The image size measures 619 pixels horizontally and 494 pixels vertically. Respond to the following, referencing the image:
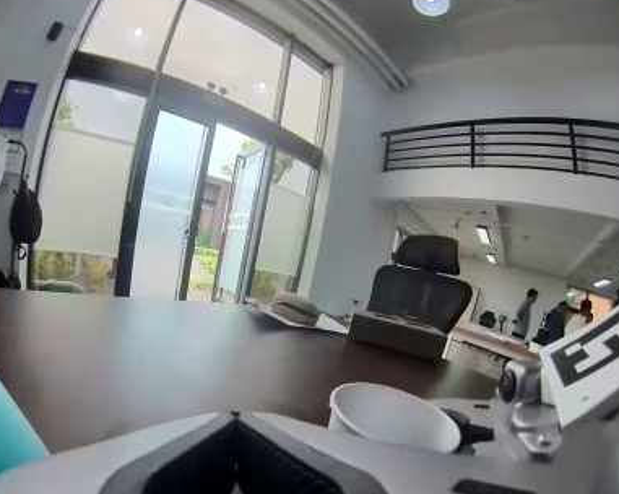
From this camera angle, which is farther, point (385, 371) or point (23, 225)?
point (23, 225)

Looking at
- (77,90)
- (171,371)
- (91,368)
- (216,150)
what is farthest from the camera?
(216,150)

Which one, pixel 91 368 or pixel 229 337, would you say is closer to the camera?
pixel 91 368

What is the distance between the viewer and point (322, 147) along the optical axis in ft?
13.00

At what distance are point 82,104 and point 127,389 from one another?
299.6 cm

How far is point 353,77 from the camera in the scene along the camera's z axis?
4068 mm

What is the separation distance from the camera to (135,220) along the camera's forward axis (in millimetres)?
2113

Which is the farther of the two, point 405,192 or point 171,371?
point 405,192

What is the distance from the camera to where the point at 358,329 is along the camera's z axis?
602mm

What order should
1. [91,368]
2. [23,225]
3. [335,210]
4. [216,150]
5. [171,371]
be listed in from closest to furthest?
[91,368], [171,371], [23,225], [216,150], [335,210]

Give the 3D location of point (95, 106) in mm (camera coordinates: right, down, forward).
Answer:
(-2015, -1583, 1766)

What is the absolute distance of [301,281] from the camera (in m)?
3.79

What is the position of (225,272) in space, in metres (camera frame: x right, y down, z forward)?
(-1.177, 0.342, 3.315)

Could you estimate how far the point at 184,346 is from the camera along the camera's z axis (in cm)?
31.3

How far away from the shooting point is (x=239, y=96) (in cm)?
293.1

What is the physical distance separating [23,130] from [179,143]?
1594mm

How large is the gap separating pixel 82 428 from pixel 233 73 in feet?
12.22

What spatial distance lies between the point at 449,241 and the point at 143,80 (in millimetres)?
3061

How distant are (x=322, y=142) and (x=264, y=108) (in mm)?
1114

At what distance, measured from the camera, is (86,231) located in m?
1.79

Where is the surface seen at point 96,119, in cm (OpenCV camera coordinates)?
(-200.5, -143.4, 179.3)

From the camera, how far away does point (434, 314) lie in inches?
43.47

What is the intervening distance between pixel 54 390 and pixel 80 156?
2.73 m
